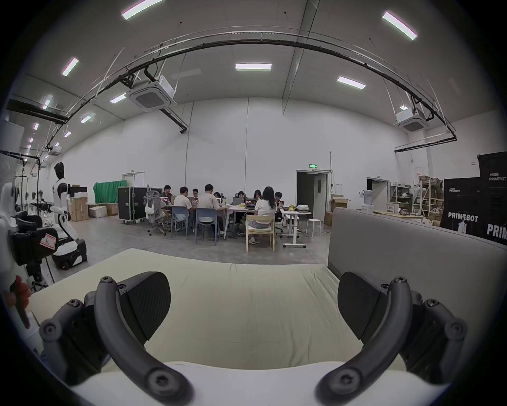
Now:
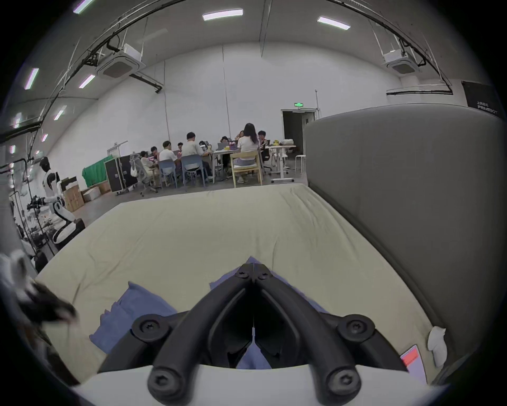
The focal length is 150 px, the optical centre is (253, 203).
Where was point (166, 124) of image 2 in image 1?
[184, 167]
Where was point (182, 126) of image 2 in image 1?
[200, 173]
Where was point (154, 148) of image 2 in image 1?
[167, 187]
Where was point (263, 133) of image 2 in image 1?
[279, 195]
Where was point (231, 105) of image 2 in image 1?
[250, 161]
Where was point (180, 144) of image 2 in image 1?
[195, 191]
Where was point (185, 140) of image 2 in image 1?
[202, 190]
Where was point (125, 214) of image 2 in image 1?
[139, 269]
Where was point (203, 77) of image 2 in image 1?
[227, 127]
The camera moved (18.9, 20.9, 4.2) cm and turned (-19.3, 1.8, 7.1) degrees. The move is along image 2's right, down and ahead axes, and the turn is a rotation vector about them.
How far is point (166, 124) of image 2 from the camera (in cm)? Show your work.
Match in image 1: (184, 167)
Lens distortion: too large to triangulate
Depth ~ 488.8 cm
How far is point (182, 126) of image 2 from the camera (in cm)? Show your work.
Match in image 1: (200, 173)
Lens distortion: too large to triangulate
Depth ~ 499.6 cm
